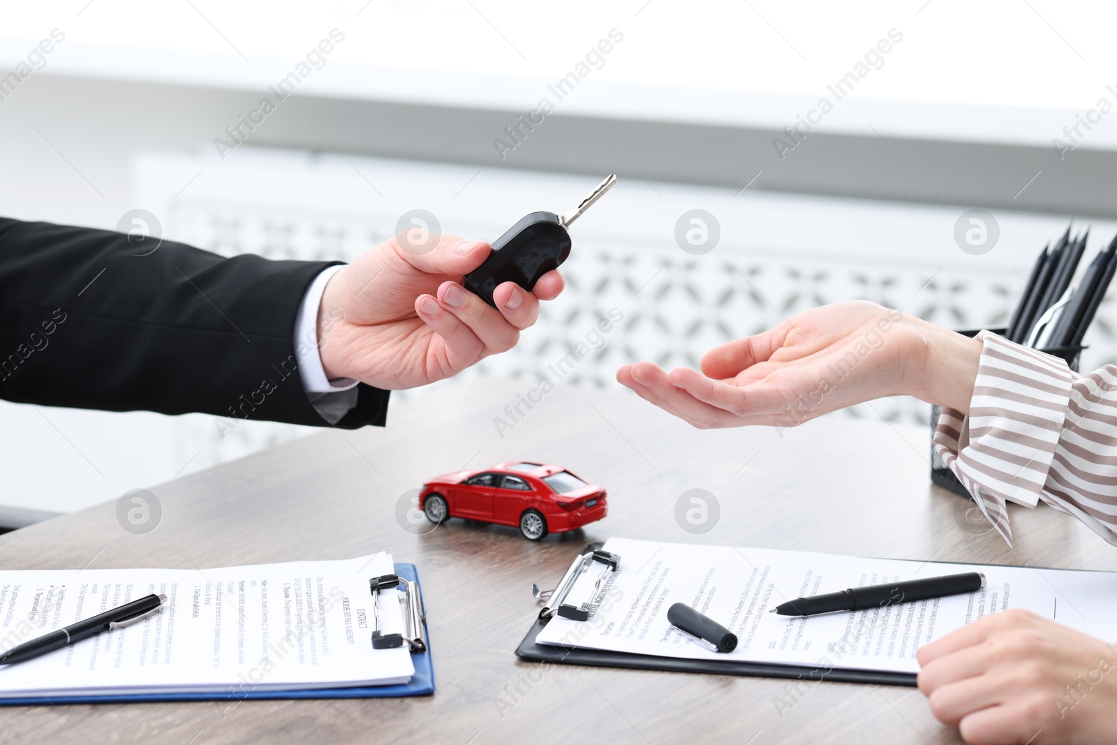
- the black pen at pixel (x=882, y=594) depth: 0.891m.
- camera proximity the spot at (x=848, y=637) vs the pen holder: The spot at (x=848, y=637).
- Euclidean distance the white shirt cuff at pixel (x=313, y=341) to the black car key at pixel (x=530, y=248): 0.213m.
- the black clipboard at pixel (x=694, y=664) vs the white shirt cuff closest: The black clipboard.
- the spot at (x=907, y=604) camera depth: 0.895m.
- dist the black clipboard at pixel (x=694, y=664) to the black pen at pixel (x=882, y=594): 0.129m.
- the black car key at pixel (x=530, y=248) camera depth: 0.956m.
